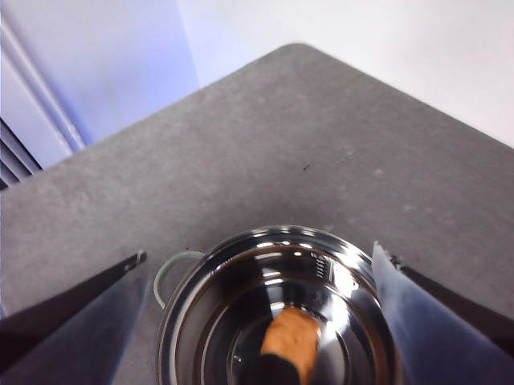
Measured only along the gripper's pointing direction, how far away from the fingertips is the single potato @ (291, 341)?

6.4 in.

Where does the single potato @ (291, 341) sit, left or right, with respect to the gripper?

Right.

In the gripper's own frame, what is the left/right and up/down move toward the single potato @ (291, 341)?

1.1 in to the right and 7.6 in down.

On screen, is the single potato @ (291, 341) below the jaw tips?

Yes.

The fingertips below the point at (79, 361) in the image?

No.

